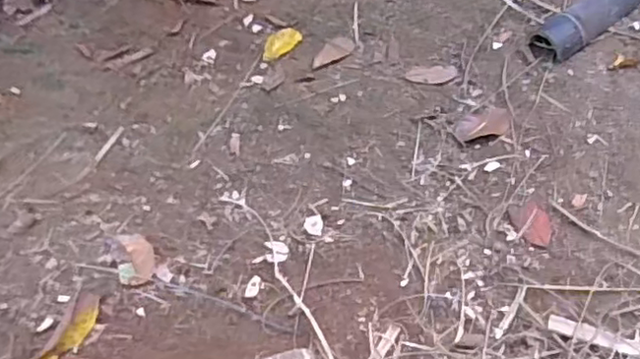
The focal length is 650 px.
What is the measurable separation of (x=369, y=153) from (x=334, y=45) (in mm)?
342

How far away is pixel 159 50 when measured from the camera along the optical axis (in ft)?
4.969

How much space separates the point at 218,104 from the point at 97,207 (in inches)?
11.68

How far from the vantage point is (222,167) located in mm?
1237

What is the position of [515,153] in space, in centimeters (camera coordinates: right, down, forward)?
(35.3, -4.6, 111.8)

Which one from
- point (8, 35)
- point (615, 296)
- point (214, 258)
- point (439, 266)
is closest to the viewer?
point (615, 296)

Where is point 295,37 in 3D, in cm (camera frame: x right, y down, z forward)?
(-3.8, -30.6, 146.7)

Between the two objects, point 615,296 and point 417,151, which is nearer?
point 615,296

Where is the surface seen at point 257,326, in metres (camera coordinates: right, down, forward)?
(-0.083, 0.219, 0.998)

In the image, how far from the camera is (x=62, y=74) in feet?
4.947

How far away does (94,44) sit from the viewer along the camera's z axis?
157.5 centimetres

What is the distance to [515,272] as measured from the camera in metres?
0.954

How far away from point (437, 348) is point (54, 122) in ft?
2.949

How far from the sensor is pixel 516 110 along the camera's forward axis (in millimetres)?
1190

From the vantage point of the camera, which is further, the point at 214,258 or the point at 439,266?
the point at 214,258

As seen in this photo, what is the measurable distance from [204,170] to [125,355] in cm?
36.6

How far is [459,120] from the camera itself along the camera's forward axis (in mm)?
1200

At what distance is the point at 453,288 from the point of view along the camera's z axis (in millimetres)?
958

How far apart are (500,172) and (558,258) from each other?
0.203m

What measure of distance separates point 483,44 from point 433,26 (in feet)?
0.434

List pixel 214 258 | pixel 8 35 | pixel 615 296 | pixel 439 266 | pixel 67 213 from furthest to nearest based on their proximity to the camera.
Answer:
pixel 8 35, pixel 67 213, pixel 214 258, pixel 439 266, pixel 615 296

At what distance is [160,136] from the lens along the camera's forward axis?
1325mm

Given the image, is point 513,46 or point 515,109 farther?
point 513,46
